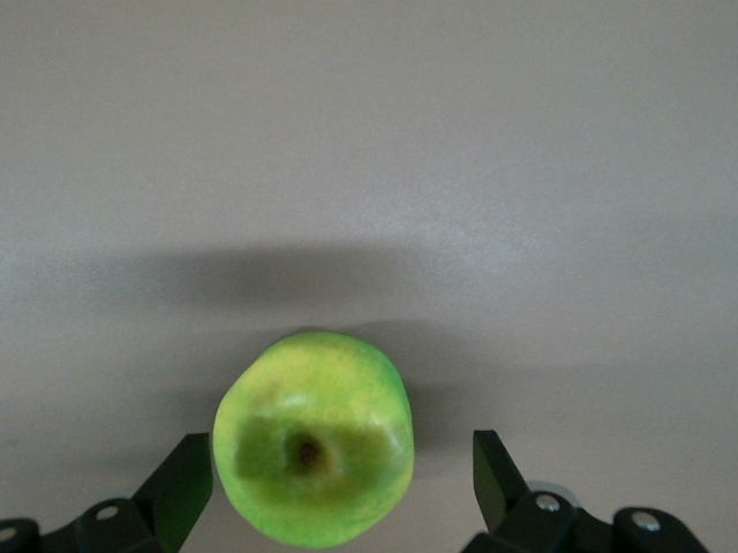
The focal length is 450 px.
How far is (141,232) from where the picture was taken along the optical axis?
0.725 ft

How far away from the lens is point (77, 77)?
0.714 feet

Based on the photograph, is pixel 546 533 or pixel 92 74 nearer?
pixel 546 533

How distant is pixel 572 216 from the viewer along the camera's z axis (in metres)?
0.222

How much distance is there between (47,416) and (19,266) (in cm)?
7.7

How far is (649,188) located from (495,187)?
0.257ft

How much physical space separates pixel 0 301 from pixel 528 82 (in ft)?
0.936

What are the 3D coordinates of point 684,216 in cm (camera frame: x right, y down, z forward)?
(15.8, -3.1, 22.3)

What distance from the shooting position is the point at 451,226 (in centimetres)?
22.2

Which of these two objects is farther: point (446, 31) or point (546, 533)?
point (446, 31)

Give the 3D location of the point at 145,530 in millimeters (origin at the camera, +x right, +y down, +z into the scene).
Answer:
(-49, 55, 96)

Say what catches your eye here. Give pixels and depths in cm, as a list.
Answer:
- apple (314,403): 16.3 cm

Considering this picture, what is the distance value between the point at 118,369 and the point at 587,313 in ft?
0.784

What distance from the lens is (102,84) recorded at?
21.8 centimetres

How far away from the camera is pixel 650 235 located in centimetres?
22.3

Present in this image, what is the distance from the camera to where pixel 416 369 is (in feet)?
0.740

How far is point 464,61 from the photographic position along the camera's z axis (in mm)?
219
